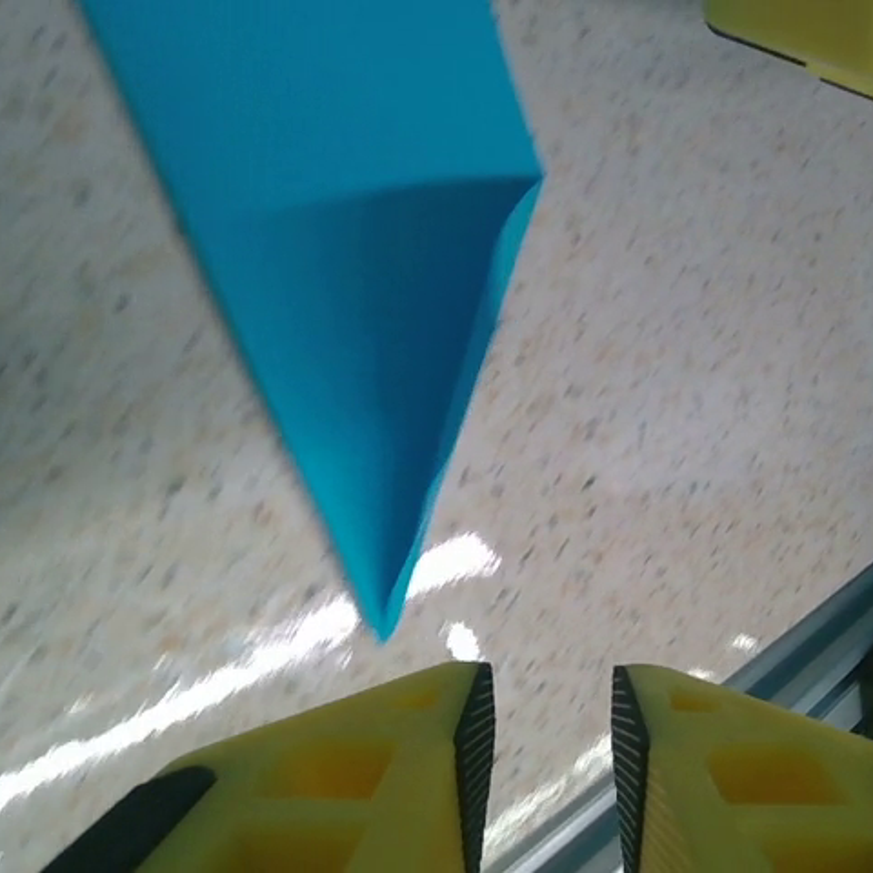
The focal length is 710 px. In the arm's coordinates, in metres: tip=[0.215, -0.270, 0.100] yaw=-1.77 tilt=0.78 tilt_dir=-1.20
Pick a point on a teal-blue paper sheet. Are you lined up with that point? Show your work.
Teal-blue paper sheet: at (339, 144)
Where the gripper would land if it went straight down: (300, 557)
Offset right in the image ≈ 0.010 m
Offset up in the image ≈ 0.095 m
Image right, in the arm's axes = (cos(yaw), sin(yaw)) = (cos(-1.77), sin(-1.77)) = (-0.198, -0.980)
Image up, in the arm's axes = (-sin(yaw), cos(yaw)) = (0.980, -0.198)
Move = offset right × image right + offset up × image up = 0.010 × (-0.198, -0.980) + 0.095 × (0.980, -0.198) = (0.091, -0.029) m
Goal = tip + move = (0.215, -0.270) + (0.091, -0.029) = (0.306, -0.299) m
Distance to move = √(0.091² + (-0.029)²) = 0.096 m
Lined up (within 0.02 m)? 0.096 ≥ 0.02, so no
